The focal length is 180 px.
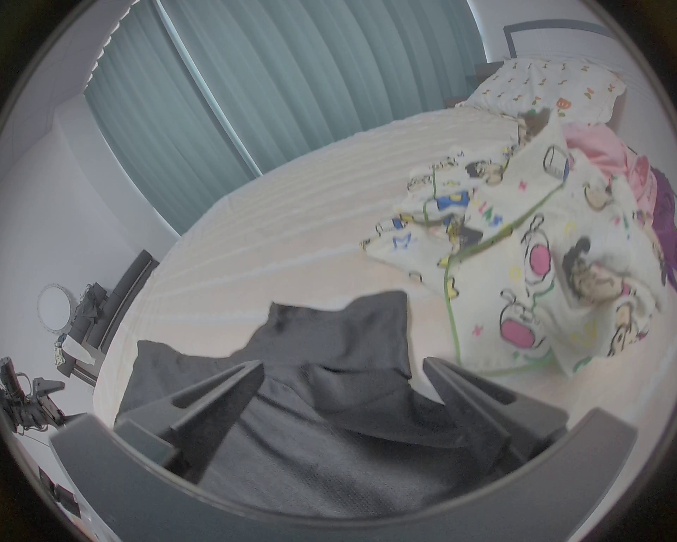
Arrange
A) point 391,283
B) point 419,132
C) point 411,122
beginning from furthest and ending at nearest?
1. point 411,122
2. point 419,132
3. point 391,283

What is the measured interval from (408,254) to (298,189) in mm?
399

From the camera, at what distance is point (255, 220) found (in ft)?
1.42

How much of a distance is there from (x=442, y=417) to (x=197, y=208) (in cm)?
231.0

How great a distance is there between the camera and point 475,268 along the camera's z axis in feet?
0.37

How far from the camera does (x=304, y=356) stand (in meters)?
0.14

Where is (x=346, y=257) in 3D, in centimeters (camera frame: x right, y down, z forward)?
(0.9, -1.5, 20.6)

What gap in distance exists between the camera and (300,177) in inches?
21.23

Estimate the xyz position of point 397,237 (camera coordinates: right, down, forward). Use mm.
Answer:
(57, -33, 171)

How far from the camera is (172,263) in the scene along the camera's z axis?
0.60 metres

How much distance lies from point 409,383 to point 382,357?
2.5 cm

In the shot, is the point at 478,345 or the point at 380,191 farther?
the point at 380,191

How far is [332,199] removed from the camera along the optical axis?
1.066 feet

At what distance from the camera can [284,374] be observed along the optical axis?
0.13 m

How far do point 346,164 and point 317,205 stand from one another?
20.6cm

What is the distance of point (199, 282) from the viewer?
339 mm

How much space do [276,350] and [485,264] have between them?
0.601 feet

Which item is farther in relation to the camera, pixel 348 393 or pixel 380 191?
pixel 380 191

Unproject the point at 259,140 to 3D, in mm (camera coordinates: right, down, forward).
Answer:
(-578, -960, 1099)

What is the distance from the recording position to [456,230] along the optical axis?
13.4 cm

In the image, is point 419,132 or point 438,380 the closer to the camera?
point 438,380

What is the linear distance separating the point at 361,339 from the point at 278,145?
1463mm

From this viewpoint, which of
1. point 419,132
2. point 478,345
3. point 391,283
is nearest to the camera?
point 478,345
